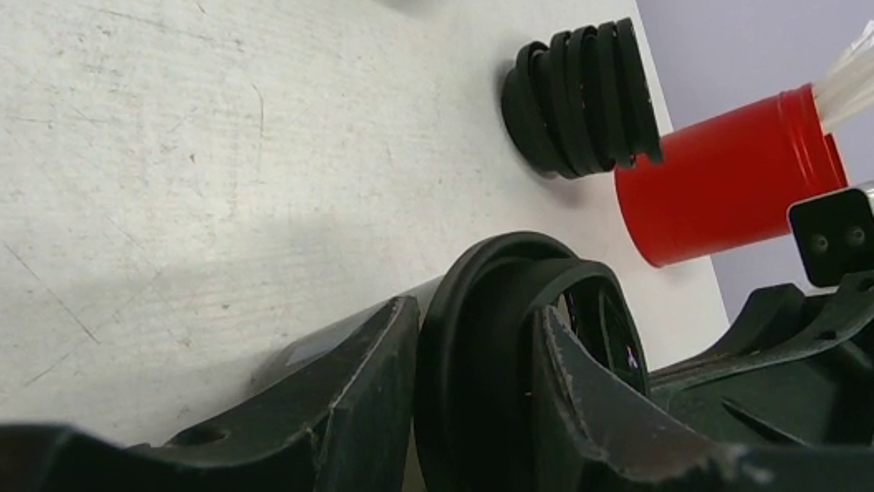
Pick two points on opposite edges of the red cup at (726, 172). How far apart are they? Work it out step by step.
Real size ≈ 10.1 cm
Edges: (707, 119), (751, 242)
Size in pixels = √((751 - 707)² + (242 - 119)²) = 131 px
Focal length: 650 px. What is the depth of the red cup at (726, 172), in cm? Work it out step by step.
Depth = focal length · real size / size in pixels = 650 · 10.1 / 131 = 50.1 cm
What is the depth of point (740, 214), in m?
0.485
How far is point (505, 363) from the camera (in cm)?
14.0
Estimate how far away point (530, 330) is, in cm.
14.5
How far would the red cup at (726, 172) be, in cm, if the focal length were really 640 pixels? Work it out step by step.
Depth = focal length · real size / size in pixels = 640 · 10.1 / 131 = 49.3 cm
